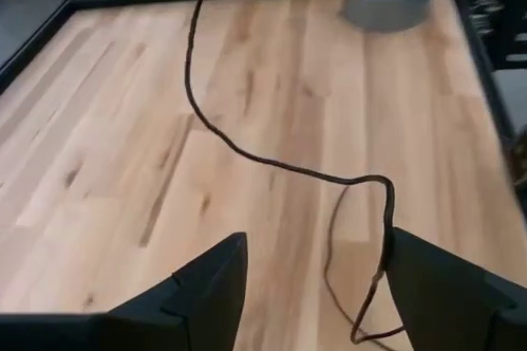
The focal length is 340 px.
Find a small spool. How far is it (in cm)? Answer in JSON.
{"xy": [380, 13], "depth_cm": 49.6}
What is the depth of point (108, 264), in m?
0.346
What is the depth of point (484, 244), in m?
0.307
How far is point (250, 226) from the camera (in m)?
0.350
